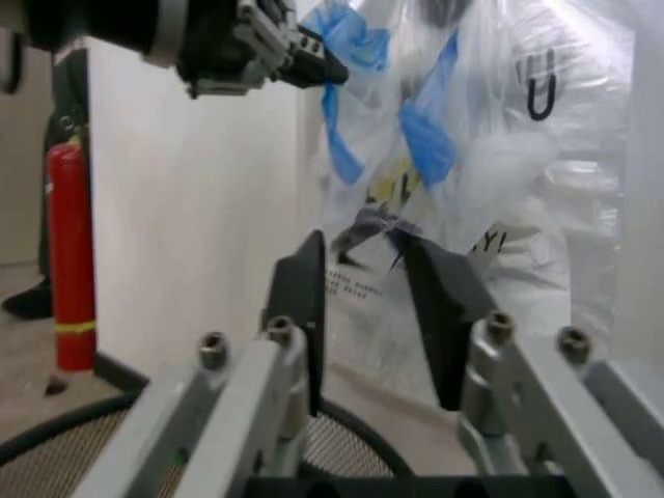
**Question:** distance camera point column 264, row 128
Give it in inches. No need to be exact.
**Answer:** 21

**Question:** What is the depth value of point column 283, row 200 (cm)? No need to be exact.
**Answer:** 52

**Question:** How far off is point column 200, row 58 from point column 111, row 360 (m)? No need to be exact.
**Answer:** 0.77

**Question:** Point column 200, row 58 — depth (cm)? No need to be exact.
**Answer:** 20

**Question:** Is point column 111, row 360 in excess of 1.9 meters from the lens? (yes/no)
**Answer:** No.

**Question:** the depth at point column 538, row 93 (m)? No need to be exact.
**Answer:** 0.31

